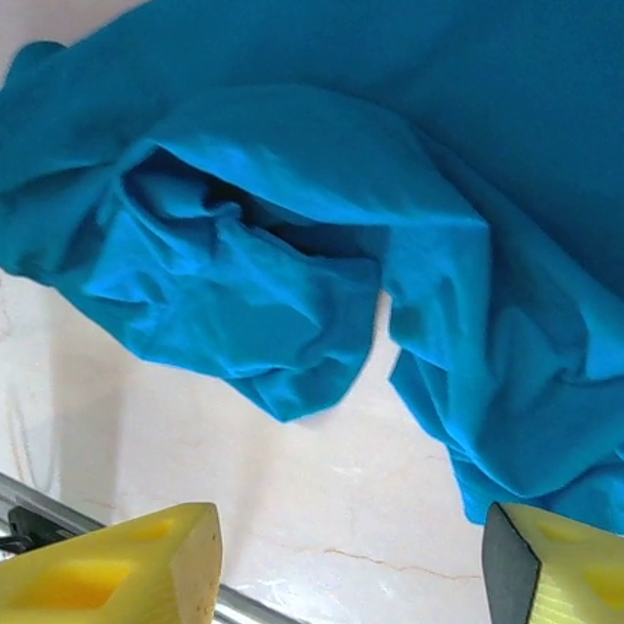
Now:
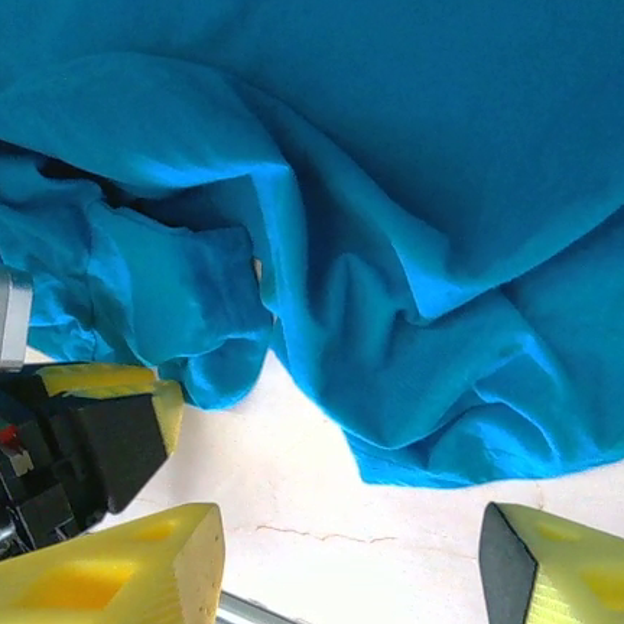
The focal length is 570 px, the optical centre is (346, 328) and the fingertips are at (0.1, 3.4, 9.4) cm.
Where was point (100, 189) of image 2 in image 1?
[240, 210]
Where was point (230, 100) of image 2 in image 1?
[417, 148]
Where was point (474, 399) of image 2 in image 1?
[611, 457]
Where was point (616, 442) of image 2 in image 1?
out of view
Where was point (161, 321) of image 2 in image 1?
[269, 333]
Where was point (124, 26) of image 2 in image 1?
[304, 59]
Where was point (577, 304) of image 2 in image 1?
out of view
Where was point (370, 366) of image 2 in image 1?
[514, 414]
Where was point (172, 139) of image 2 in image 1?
[371, 184]
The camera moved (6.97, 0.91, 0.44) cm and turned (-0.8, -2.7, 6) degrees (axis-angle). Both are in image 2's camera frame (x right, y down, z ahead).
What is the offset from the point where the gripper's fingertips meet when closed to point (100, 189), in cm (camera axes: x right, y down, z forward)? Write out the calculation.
Match in image 1: (240, 210)
Lens distortion: small
Without the rotation = (240, 210) rotated by (0.8, 2.7, -6) degrees = (255, 213)
Shift in x = 255 - 100 = 155 px
Pixels from centre = 255 - 346 = -91 px
Depth = (focal length * move right - pixels from centre * move ahead) / shift = (570 * 6.97 - (-91) * 0.44) / 155 = (3972.9 - (-40.04)) / 155 = 4012.94 / 155 = 25.9 cm
Right of the camera = (x - centre x) * depth / focal length = (100 - 346) * 25.9 / 570 = -11.2 cm
Down from the camera = (y - centre y) * depth / focal length = (189 - 328) * 25.9 / 570 = -6.3 cm
From the fingertips = (right, down, depth) - fingertips = (-11.2, -6.3, 25.9) - (0.1, 3.4, 9.4) = (-11.3, -9.7, 16.5) cm
If I closed now, would that point be between the fingertips? no
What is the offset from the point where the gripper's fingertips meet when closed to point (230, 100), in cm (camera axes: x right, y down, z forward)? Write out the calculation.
Match in image 1: (417, 148)
Lens distortion: small
Without the rotation = (417, 148) rotated by (0.8, 2.7, -6) degrees = (425, 130)
Shift in x = 425 - 230 = 195 px
Pixels from centre = 425 - 346 = 79 px
Depth = (focal length * move right - pixels from centre * move ahead) / shift = (570 * 6.97 - 79 * 0.44) / 195 = (3972.9 - 34.76) / 195 = 3938.14 / 195 = 20.2 cm
Right of the camera = (x - centre x) * depth / focal length = (230 - 346) * 20.2 / 570 = -4.1 cm
Down from the camera = (y - centre y) * depth / focal length = (100 - 328) * 20.2 / 570 = -8.1 cm
From the fingertips = (right, down, depth) - fingertips = (-4.1, -8.1, 20.2) - (0.1, 3.4, 9.4) = (-4.2, -11.5, 10.8) cm
If I closed now, would that point be between the fingertips? no
